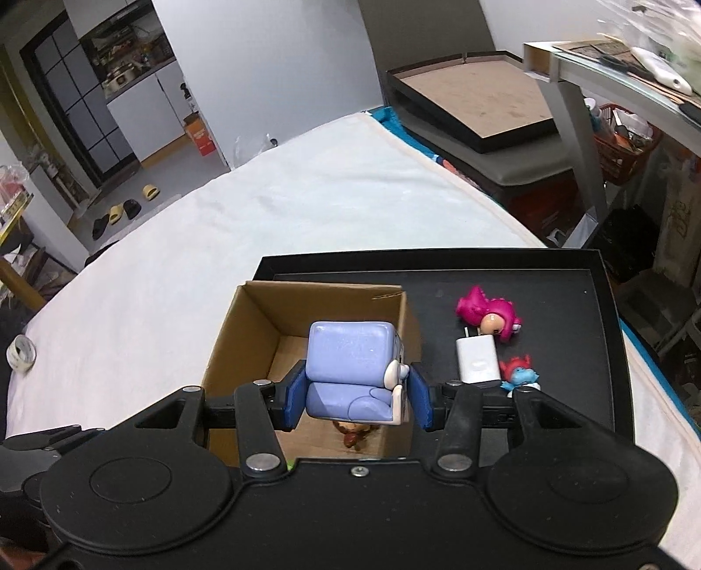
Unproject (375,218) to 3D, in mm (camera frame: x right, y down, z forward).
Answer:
(22, -101, 463)

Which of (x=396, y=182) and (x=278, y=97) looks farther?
(x=278, y=97)

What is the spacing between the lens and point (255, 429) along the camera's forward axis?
69 mm

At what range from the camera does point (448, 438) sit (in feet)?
0.215

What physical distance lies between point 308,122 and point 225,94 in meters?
0.472

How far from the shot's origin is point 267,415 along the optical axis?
7.6 centimetres

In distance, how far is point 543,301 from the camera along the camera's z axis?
318mm

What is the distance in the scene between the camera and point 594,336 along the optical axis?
0.280m

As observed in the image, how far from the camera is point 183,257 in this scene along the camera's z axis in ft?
1.734

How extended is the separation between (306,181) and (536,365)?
477 mm

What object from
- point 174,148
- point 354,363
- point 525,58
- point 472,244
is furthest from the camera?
point 174,148

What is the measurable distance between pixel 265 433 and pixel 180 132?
296.3 centimetres

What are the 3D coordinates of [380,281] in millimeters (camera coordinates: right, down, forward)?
(24, -9, 384)

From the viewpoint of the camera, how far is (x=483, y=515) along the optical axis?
0.041 m

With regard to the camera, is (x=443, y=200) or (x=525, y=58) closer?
(x=525, y=58)

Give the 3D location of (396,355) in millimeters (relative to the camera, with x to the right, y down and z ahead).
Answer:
(14, 26, 123)

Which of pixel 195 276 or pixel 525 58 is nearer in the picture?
pixel 525 58

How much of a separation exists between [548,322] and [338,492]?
0.325 metres

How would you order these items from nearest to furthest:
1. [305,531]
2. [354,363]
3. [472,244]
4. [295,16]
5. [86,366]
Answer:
1. [305,531]
2. [354,363]
3. [472,244]
4. [86,366]
5. [295,16]

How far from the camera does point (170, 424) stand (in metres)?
0.075

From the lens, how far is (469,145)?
549mm

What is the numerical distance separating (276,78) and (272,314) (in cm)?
148.2

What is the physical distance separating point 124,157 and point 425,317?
3538 millimetres
